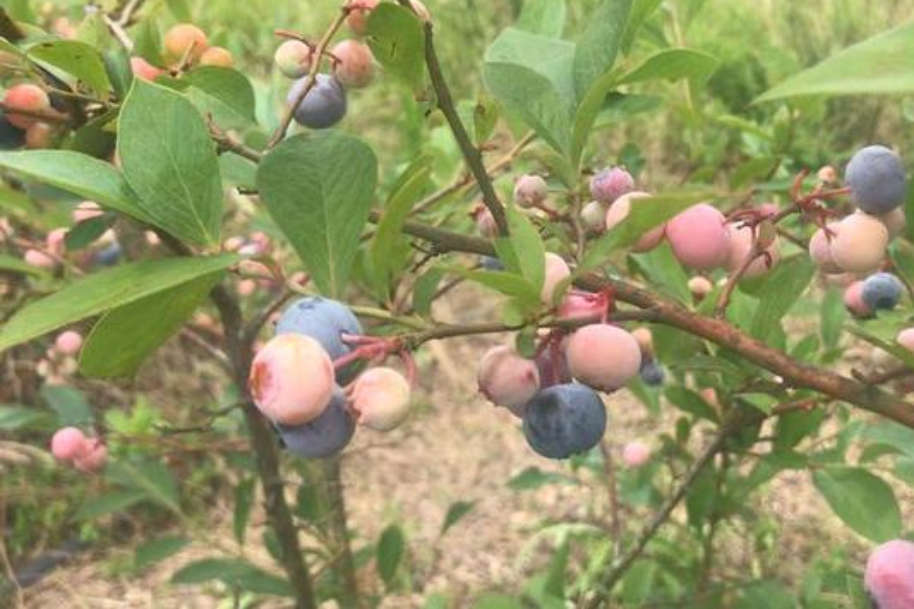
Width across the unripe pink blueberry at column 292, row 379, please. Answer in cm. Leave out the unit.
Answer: 1.3
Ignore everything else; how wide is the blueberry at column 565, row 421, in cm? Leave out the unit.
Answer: 1.4
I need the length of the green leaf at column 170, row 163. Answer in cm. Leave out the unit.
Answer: 2.7
